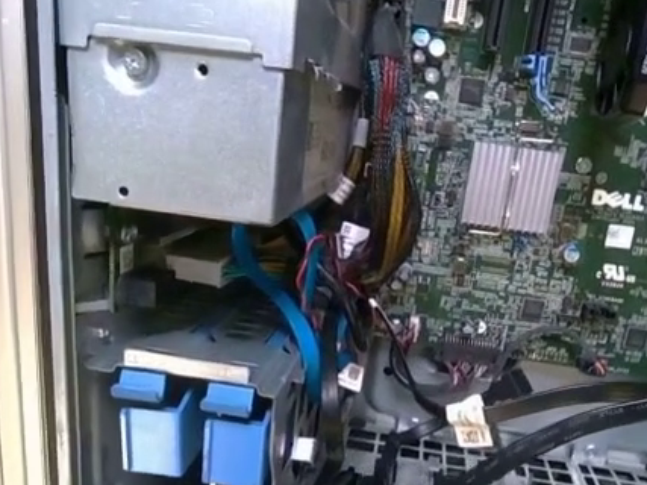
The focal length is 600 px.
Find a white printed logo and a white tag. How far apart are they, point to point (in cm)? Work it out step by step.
White printed logo: pixel (626, 202), depth ≈ 29.9 cm
White tag: pixel (464, 414), depth ≈ 21.5 cm
Gap across the image ≈ 13.3 cm
Depth gap = 29.9 - 21.5 = 8.4 cm
Straight-line distance = √(gap across the image² + depth gap²) = √(13.3² + 8.4²) = 15.7 cm
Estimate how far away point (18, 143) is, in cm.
16.7
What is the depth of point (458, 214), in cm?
30.9
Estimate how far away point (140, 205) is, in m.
0.177
